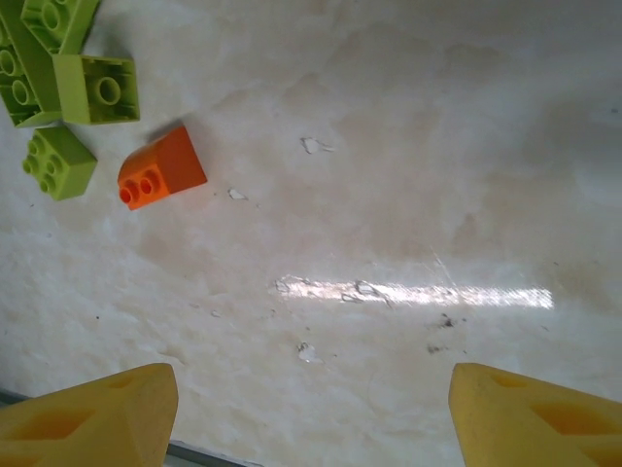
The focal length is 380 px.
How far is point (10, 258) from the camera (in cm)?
32.0
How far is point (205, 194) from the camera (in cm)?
21.0
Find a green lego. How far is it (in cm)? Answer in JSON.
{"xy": [59, 161], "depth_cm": 22.2}
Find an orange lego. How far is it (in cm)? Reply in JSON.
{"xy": [162, 169], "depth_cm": 18.2}
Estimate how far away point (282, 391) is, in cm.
23.6
